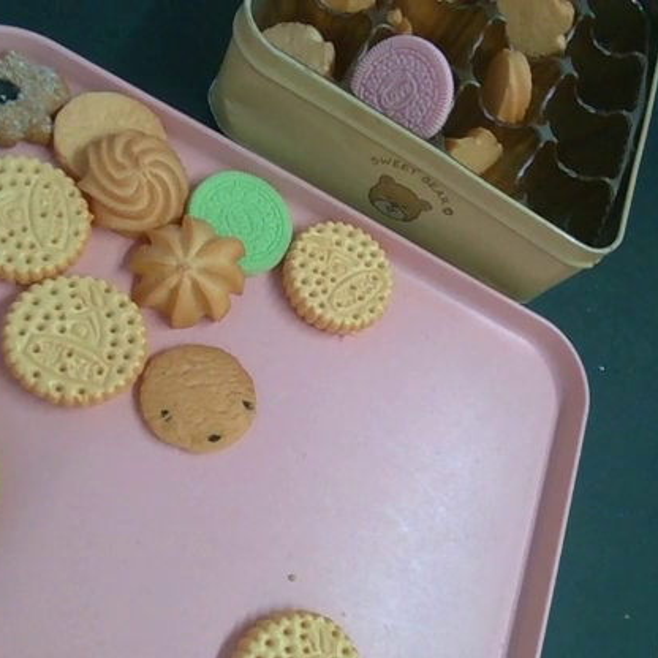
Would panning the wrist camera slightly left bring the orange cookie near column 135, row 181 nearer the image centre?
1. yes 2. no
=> 1. yes
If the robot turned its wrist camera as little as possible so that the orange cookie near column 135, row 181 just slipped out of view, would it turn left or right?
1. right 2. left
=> 1. right
